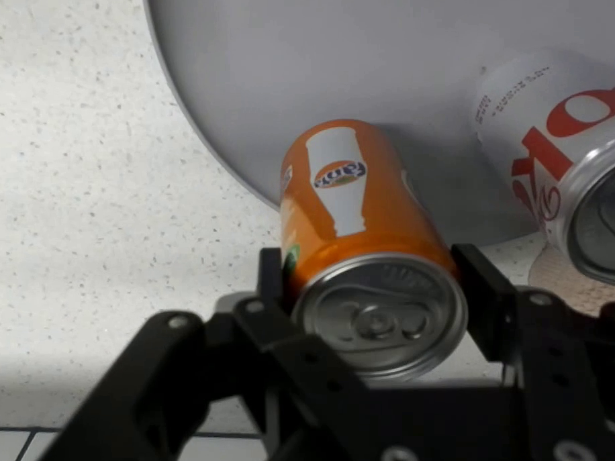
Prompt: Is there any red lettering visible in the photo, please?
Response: Yes, there is.

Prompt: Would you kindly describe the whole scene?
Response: A black gripper is around an orange Fanta can, seen from its top end. A white can with red lettering is to the right, and a grey rounded object lies behind them. The surface underneath is pale and speckled.

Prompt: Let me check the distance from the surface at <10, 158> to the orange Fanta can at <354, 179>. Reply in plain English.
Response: The distance separating the surface at <10, 158> and the orange Fanta can at <354, 179> is roughly 206 mm.

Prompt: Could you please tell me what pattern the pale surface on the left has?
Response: Small dark speckles

